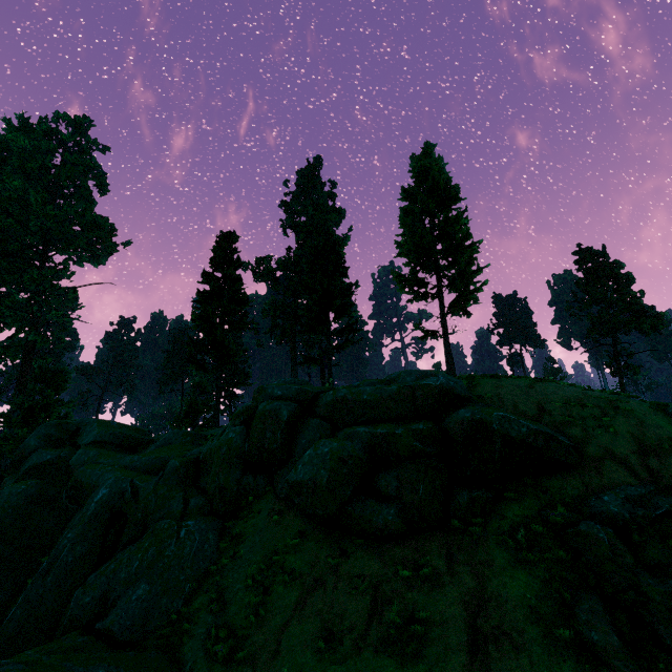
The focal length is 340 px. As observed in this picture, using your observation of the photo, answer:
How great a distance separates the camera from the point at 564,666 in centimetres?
585

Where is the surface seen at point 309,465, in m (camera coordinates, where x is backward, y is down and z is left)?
(-10.08, 3.89, 0.80)

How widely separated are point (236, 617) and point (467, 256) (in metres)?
17.5

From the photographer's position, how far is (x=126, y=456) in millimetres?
16875

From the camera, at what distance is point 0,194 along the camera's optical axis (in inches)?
1854

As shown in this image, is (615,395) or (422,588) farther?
(615,395)

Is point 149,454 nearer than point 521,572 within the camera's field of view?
No

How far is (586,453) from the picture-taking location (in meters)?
9.04

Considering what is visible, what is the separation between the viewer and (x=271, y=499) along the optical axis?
1191cm

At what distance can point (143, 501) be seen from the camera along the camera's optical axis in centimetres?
1359

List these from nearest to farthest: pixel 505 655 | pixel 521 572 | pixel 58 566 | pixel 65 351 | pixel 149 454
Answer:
pixel 505 655, pixel 521 572, pixel 58 566, pixel 149 454, pixel 65 351

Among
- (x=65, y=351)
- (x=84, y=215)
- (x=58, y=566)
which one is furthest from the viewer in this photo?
(x=65, y=351)

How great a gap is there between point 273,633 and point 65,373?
40125 millimetres

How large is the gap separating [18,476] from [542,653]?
23680mm

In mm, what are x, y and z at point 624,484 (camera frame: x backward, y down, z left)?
(-8203, 3627, -7037)

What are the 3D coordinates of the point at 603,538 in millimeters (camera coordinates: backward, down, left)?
(-6875, 4136, -5468)

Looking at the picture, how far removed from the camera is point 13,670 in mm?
6715

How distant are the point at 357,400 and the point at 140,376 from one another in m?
82.2

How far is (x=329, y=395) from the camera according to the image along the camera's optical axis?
13.7 meters

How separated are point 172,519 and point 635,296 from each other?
48.7m

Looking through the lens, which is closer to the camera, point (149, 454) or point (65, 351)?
point (149, 454)

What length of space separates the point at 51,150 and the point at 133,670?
247 ft

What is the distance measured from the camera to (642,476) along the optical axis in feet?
27.5
